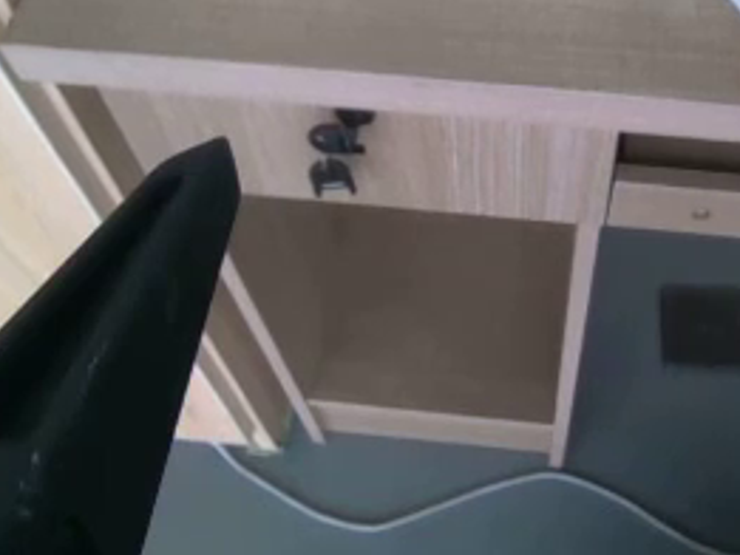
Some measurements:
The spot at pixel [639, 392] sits 113.5 cm from the camera.
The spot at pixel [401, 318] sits 106.8 cm from the camera.
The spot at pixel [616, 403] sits 113.1 cm from the camera.
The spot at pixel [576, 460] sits 110.5 cm from the camera.
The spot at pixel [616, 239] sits 124.5 cm from the camera.
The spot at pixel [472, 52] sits 45.6 cm from the camera.
